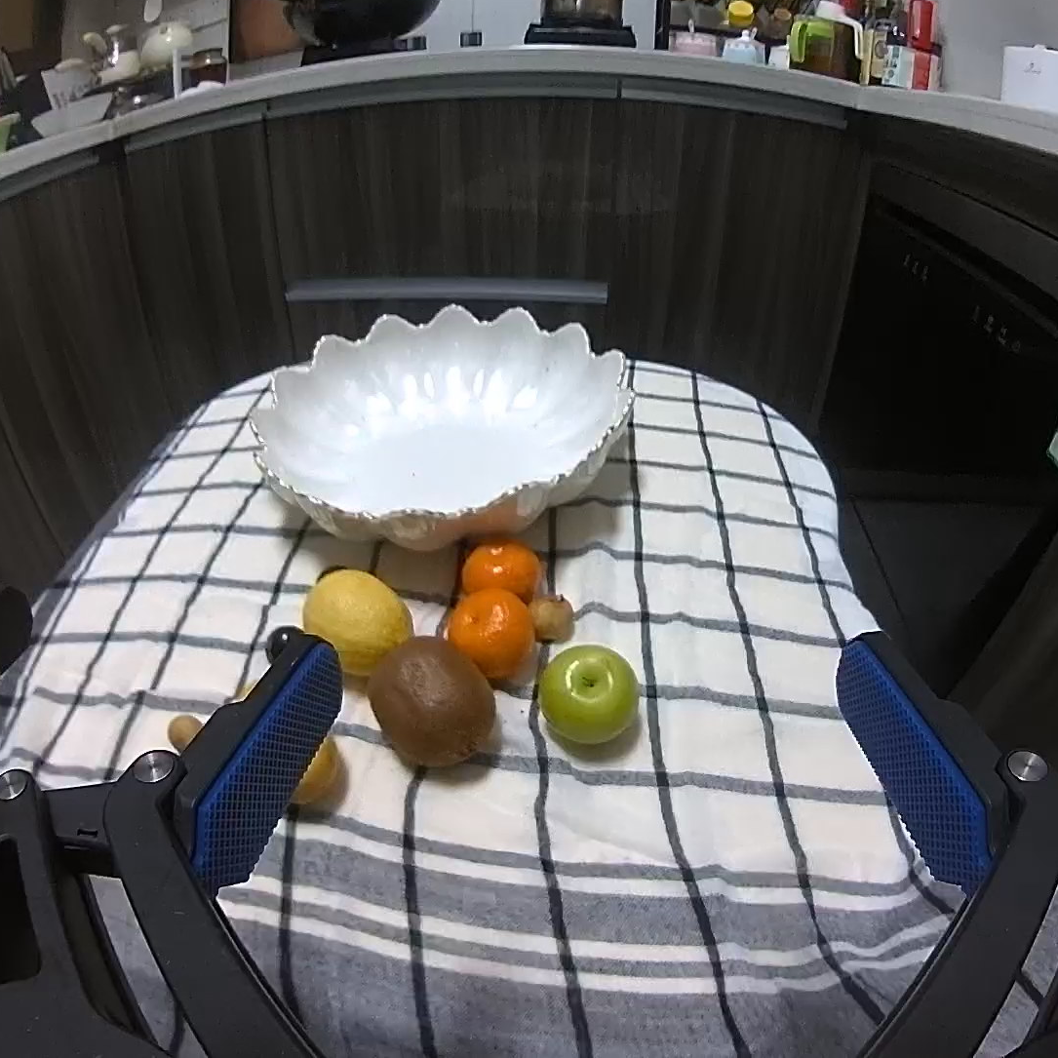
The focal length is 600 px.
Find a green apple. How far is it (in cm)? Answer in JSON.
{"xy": [590, 693], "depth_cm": 26.0}
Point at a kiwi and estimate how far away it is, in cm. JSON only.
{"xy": [431, 700], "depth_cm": 24.2}
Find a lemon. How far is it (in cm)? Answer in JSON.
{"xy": [358, 622], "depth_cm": 27.6}
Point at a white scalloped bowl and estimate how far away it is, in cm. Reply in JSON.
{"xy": [444, 415], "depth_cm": 51.5}
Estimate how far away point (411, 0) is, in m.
0.86
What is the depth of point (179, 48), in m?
0.98
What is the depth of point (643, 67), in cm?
73.3
